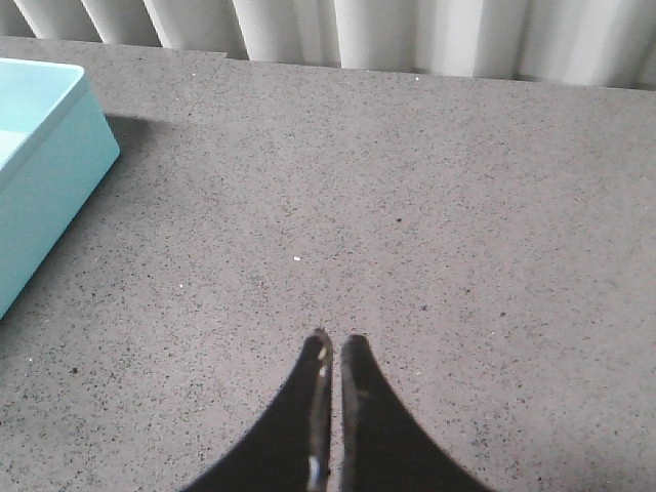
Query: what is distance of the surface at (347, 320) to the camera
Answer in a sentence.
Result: It's about 0.407 m away.
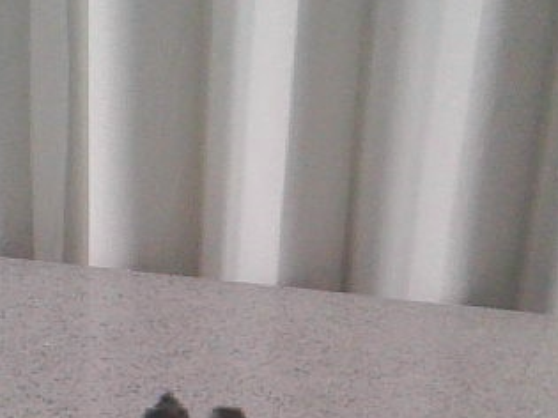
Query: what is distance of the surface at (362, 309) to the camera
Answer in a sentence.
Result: It's about 0.644 m away.
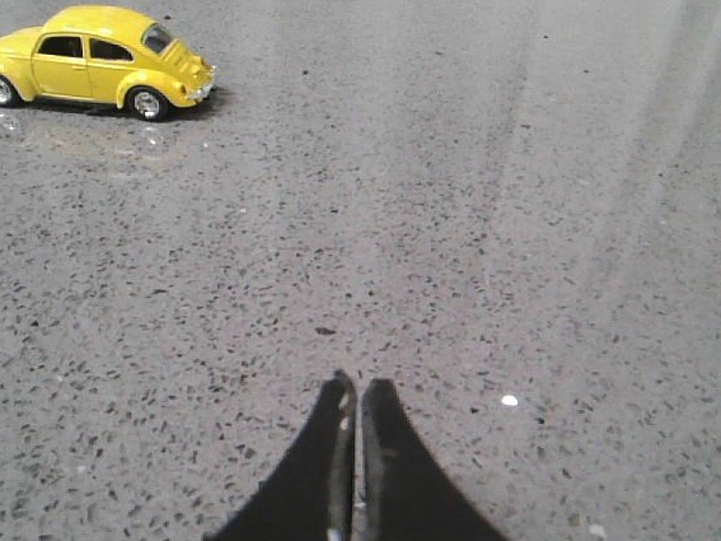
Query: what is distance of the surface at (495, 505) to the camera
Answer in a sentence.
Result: It's about 0.152 m away.
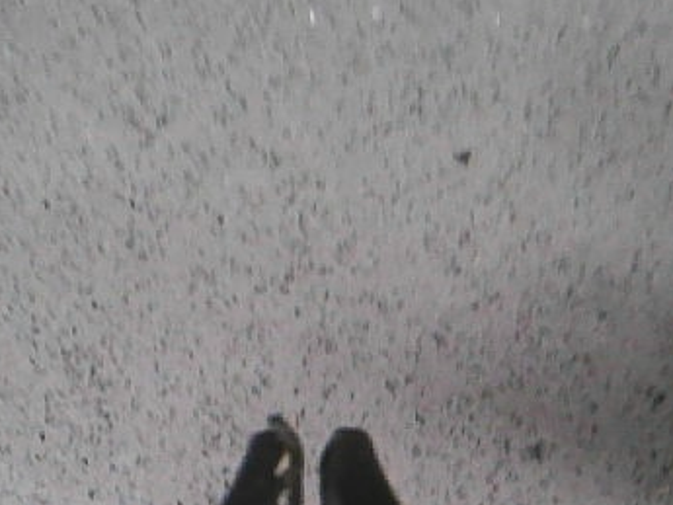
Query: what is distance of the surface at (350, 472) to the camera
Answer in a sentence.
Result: It's about 0.101 m away.
